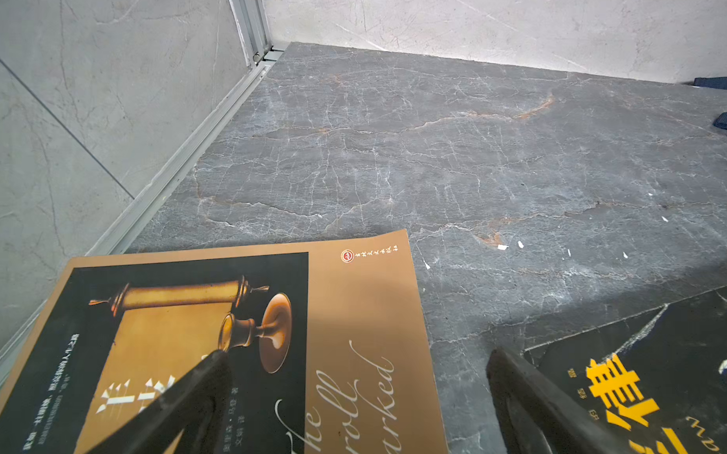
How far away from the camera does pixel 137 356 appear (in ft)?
0.452

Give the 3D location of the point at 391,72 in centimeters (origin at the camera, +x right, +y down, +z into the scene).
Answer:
(3.7, -18.7, 33.8)

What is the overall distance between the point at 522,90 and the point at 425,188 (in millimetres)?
207

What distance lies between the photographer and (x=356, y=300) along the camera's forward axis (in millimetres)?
153

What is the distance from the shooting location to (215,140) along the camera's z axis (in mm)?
264

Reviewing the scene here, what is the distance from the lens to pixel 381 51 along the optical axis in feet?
1.231

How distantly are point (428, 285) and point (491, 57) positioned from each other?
35.1 cm

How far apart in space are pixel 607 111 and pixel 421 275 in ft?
0.976

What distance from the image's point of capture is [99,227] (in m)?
0.233

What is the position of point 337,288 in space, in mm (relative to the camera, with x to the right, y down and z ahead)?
(-15, 34, 156)

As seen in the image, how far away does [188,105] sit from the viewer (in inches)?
12.29

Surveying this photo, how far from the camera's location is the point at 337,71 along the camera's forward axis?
339mm

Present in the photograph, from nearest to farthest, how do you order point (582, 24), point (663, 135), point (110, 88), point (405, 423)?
point (405, 423), point (110, 88), point (663, 135), point (582, 24)

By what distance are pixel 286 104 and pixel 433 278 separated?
9.55 inches

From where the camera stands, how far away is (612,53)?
343 mm

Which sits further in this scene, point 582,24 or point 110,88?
point 582,24

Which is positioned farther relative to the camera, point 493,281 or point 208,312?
point 493,281

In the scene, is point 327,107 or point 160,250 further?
point 327,107

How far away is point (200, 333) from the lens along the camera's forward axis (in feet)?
0.473

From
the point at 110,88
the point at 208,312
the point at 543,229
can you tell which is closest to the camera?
the point at 208,312

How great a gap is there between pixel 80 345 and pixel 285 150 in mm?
187

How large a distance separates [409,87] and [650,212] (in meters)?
0.252

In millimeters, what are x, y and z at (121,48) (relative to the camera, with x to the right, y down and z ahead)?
(-226, -155, 238)
